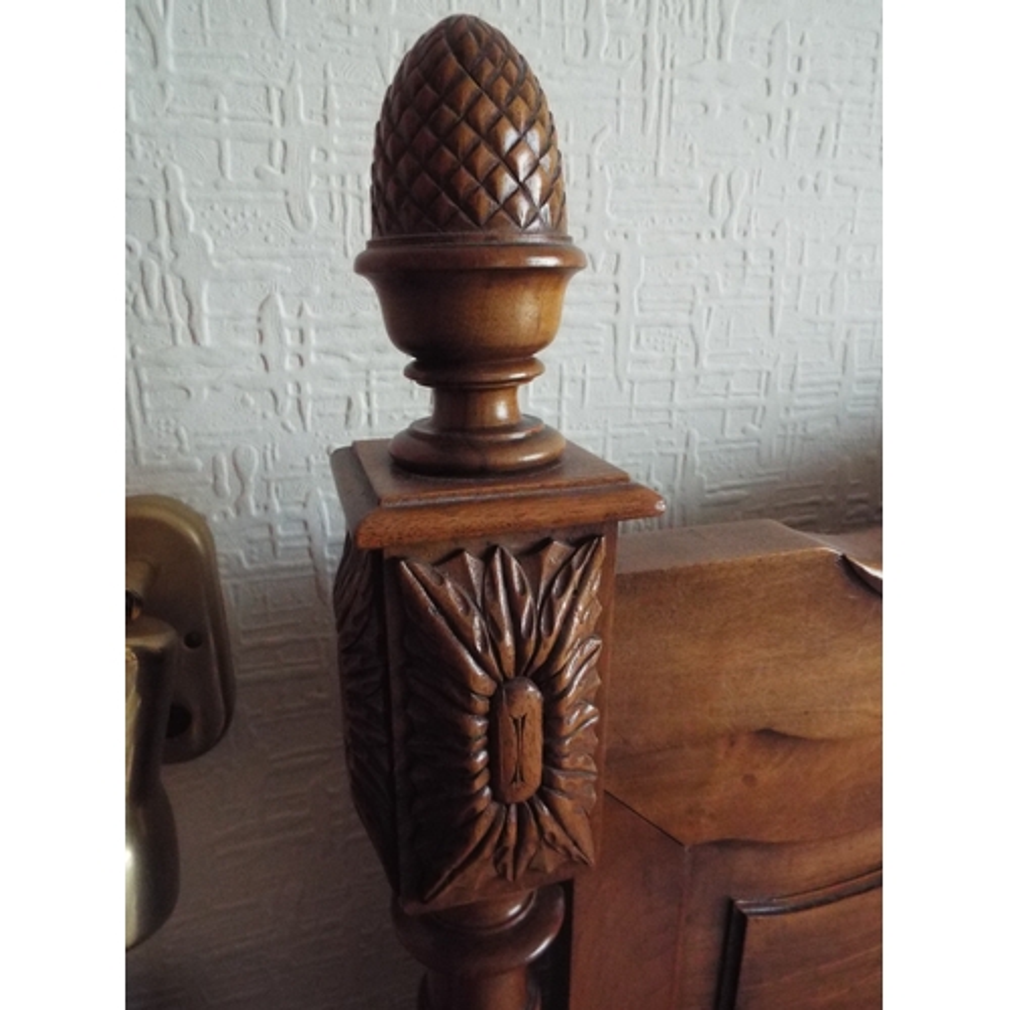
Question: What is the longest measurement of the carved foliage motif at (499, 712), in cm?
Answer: Maybe 10.1 cm.

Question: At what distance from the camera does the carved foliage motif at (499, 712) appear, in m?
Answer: Approximately 0.345 m.

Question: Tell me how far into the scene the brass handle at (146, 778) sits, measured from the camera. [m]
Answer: It's 0.480 m away.

